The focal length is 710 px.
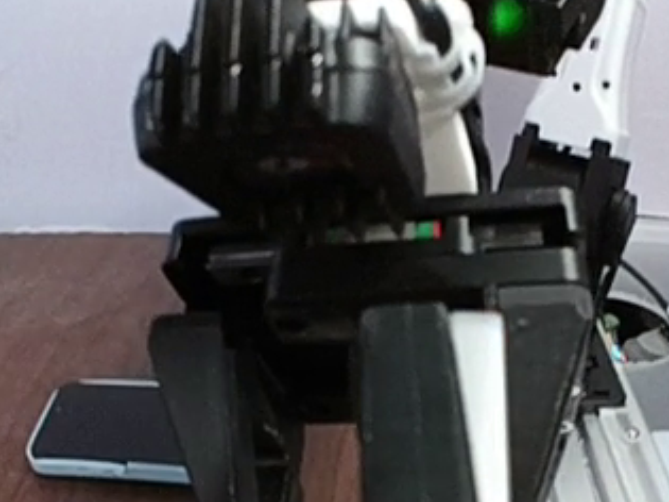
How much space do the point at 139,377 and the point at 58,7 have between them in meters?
0.389

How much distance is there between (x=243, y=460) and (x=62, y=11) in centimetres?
62.2

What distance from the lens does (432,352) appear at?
80 mm

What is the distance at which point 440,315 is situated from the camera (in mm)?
83

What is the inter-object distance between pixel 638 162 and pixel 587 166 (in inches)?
11.73

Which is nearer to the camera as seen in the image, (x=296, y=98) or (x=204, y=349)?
(x=296, y=98)

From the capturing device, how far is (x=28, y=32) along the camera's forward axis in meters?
0.655

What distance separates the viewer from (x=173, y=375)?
0.505 ft

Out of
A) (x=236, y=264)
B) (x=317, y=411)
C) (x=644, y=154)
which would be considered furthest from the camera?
(x=644, y=154)

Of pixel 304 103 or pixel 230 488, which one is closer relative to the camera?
pixel 304 103

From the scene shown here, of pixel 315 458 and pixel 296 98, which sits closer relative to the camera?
pixel 296 98

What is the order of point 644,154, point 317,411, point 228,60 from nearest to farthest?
point 228,60
point 317,411
point 644,154

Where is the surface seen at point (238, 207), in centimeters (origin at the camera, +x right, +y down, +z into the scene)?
(-1.8, -0.8, 13.3)

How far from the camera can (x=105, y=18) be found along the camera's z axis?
64.5 cm

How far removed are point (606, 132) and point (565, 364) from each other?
12.11 inches

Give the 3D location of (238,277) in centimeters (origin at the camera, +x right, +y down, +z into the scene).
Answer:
(-2.3, 0.6, 17.2)

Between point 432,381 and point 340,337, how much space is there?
8.5 centimetres

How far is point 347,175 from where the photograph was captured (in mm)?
118

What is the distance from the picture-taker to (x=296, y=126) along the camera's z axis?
0.093 m

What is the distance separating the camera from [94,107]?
0.686 m

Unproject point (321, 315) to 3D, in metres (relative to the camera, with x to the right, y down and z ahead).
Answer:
(-0.003, 0.014, 0.155)

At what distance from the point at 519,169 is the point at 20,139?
531 mm

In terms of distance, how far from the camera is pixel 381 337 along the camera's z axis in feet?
0.272
